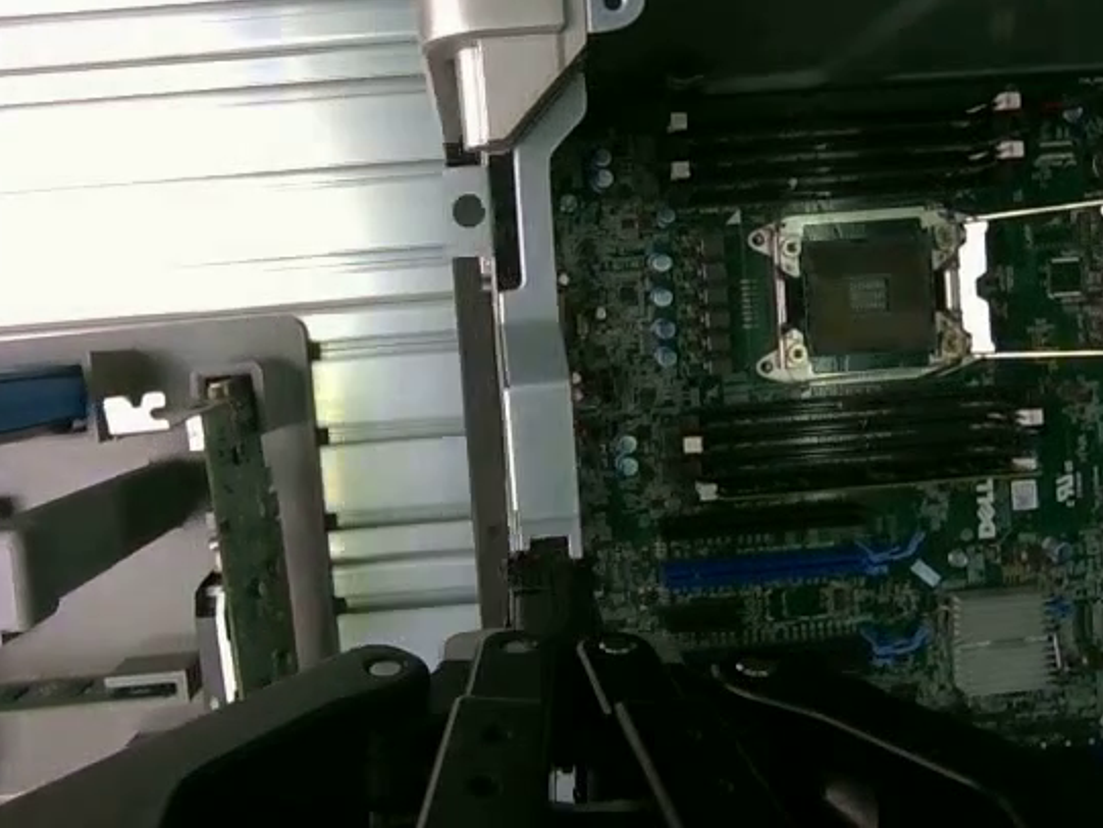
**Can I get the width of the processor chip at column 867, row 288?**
2.2 in

